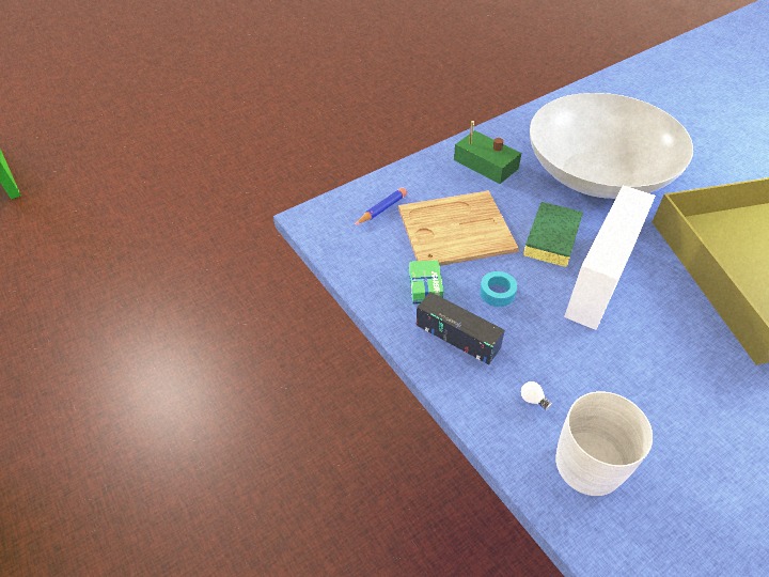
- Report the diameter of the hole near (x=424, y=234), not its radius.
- 3 centimeters.
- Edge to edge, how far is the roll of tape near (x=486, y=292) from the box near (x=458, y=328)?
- 6 centimeters.
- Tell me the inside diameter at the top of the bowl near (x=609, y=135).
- 25 centimeters.
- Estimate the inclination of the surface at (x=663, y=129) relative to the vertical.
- 30°.
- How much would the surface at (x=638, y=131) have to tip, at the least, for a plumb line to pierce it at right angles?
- 45°.
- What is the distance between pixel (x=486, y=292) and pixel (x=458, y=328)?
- 9 centimeters.
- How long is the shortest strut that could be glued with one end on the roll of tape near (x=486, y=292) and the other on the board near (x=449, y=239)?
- 5 centimeters.
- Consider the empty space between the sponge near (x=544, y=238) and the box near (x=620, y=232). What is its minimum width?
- 3 centimeters.
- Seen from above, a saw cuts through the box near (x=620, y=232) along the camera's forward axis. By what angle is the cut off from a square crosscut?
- 59°.
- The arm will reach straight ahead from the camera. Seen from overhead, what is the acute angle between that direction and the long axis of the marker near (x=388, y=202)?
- 46°.
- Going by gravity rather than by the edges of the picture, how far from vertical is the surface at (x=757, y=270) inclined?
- 90°.
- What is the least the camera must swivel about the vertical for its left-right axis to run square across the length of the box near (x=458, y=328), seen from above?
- 53°.
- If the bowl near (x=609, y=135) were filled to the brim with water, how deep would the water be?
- 7 centimeters.
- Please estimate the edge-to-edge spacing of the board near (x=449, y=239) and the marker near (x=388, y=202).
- 1 centimeter.
